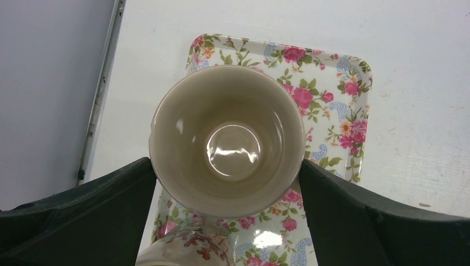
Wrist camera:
Q1. Suppose the floral tray at pixel (325, 78) moved straight down the image without any sideways drift. Would it end up in the right half of the frame?
Options: no | yes
A1. yes

Q2. The floral tray at pixel (325, 78) sits toward which compass direction, west or east, if this photo was taken with the camera level and looking south?
Options: east | west
A2. west

